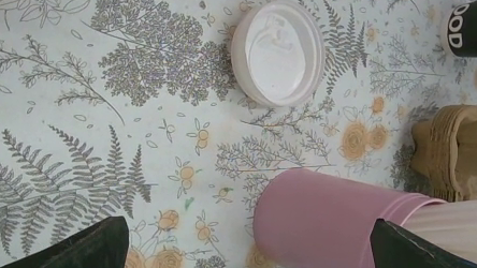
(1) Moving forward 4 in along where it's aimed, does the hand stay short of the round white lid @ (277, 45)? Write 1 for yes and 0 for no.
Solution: 1
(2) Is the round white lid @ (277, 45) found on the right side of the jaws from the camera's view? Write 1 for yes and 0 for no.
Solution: 1
